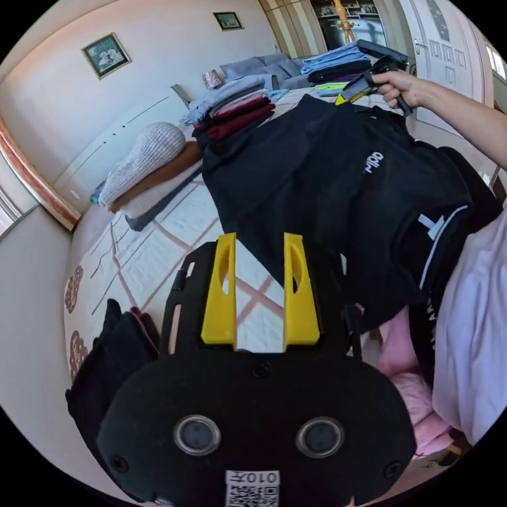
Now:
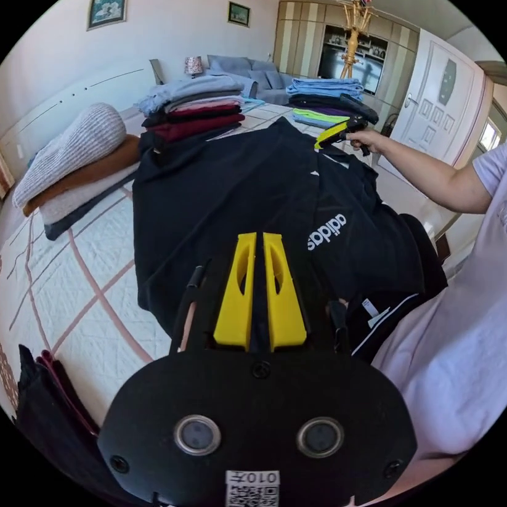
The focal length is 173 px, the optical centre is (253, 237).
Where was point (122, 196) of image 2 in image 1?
[195, 186]
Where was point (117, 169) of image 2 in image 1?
[185, 167]
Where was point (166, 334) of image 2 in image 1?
[250, 258]
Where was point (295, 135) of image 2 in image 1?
[324, 106]
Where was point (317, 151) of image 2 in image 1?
[345, 112]
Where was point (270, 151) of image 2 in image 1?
[305, 122]
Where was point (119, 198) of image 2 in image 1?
[193, 187]
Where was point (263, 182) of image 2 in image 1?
[306, 144]
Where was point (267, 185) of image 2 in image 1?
[310, 145]
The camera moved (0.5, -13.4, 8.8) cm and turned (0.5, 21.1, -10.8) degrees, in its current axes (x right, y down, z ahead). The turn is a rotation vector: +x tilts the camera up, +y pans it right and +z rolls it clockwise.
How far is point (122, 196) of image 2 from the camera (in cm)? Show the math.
Match in image 1: (195, 186)
Lens distortion: too large to triangulate
Depth ≈ 46.0 cm
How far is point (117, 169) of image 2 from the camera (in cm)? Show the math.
Match in image 1: (185, 167)
Lens distortion: too large to triangulate
Depth ≈ 44.1 cm
